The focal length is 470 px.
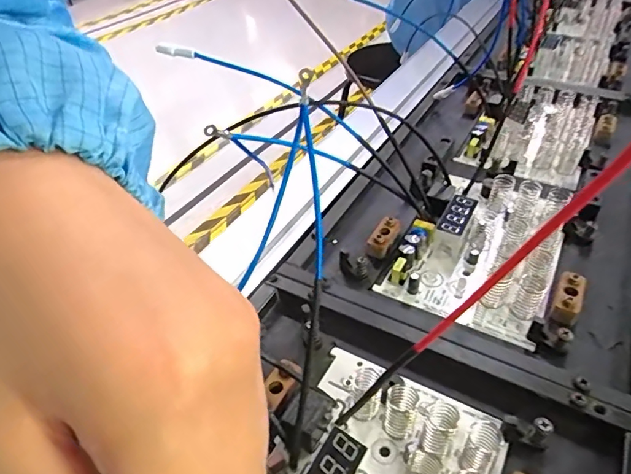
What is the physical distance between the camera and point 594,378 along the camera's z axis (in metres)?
0.222

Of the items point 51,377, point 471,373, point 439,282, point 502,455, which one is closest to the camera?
point 51,377

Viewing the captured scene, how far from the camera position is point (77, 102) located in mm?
139

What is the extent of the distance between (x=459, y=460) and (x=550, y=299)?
106 mm

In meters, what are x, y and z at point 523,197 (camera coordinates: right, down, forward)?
(0.143, -0.027, 0.323)

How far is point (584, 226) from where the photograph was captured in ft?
1.006

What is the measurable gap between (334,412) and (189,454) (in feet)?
0.472

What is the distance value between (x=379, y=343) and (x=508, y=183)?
6.45 inches

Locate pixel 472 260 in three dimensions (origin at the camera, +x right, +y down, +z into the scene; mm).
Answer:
(97, 14, 292)

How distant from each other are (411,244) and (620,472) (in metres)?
0.148

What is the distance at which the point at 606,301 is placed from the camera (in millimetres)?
267

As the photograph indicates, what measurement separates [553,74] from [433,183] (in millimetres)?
270

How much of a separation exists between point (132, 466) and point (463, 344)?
7.36 inches

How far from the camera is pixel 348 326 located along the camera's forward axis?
25.3 cm

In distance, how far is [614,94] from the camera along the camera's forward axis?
455 mm

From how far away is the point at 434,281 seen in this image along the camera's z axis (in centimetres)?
28.4

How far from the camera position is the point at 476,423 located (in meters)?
0.215

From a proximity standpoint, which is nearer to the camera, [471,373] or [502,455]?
[502,455]

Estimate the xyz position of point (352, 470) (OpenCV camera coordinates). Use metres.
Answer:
(0.014, 0.091, 0.184)

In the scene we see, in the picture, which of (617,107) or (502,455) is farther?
(617,107)

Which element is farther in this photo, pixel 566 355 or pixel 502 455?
pixel 566 355

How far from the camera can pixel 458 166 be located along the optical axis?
1.256 feet

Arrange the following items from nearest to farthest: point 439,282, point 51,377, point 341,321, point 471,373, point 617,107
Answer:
point 51,377, point 471,373, point 341,321, point 439,282, point 617,107
